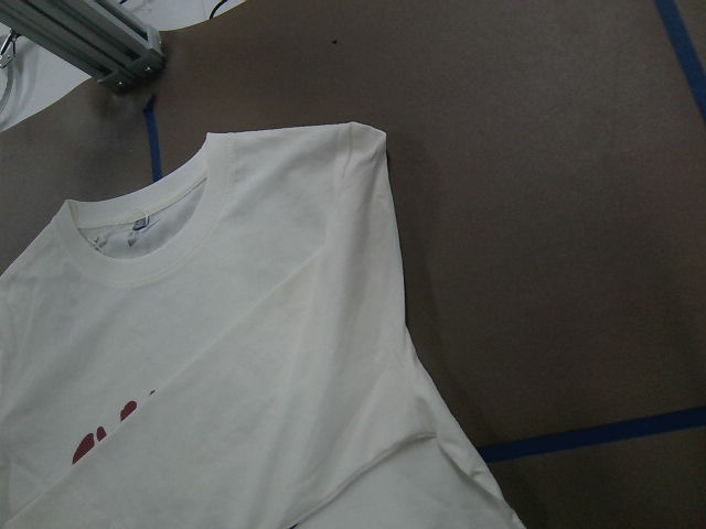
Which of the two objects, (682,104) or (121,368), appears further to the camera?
(121,368)

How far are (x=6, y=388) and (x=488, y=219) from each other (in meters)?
0.464

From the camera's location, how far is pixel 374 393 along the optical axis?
0.344m

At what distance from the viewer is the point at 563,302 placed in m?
0.313

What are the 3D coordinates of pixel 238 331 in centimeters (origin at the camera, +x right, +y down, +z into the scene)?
(-9.0, 5.3, 39.6)

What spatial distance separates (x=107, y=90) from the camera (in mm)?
490

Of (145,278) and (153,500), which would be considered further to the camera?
(145,278)

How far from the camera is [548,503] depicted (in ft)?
0.977

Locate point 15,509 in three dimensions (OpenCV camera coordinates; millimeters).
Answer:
(-301, 220, 450)

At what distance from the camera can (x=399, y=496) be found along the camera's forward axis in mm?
327

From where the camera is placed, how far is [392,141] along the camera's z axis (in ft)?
1.230

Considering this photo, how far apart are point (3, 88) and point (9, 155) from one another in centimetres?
27.5

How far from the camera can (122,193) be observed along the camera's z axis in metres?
0.465

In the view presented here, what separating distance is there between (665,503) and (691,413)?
0.051 meters

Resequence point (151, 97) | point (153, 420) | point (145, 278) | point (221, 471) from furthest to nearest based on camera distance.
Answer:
point (151, 97), point (145, 278), point (153, 420), point (221, 471)

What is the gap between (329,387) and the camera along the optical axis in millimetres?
356

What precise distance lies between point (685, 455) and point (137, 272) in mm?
416

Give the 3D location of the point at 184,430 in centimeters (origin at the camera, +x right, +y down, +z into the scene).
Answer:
(-13.2, 13.0, 39.6)

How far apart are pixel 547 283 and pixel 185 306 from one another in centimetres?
27.8

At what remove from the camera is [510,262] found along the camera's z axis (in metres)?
0.329

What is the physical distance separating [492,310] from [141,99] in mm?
368

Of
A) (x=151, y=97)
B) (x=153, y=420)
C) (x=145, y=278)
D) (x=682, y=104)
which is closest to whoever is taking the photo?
(x=682, y=104)
